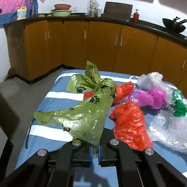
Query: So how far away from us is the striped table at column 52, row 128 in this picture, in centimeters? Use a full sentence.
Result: Relative to the camera, the striped table at column 52, row 128 sits at a depth of 22.6 centimeters.
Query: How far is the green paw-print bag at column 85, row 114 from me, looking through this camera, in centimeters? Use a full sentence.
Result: The green paw-print bag at column 85, row 114 appears at a camera distance of 8.5 centimeters.
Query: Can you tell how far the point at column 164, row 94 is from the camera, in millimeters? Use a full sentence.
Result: The z-distance from the camera to the point at column 164, row 94 is 247 millimeters.
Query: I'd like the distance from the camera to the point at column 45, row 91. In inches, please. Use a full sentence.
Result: Along the camera's viewing axis, the point at column 45, row 91 is 45.8 inches out.
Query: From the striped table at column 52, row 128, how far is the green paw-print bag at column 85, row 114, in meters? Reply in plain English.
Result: Straight-line distance, the striped table at column 52, row 128 to the green paw-print bag at column 85, row 114: 0.174 meters.
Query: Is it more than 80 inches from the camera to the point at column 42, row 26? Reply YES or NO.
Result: NO
